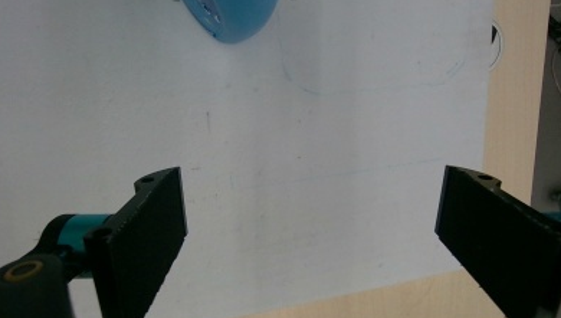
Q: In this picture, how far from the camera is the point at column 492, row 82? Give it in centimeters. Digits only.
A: 31.9
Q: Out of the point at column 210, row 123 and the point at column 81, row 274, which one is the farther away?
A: point at column 210, row 123
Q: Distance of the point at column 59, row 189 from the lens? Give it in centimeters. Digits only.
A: 23.0
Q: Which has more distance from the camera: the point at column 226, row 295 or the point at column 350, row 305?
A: point at column 350, row 305
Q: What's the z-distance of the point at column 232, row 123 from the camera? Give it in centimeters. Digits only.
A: 25.1
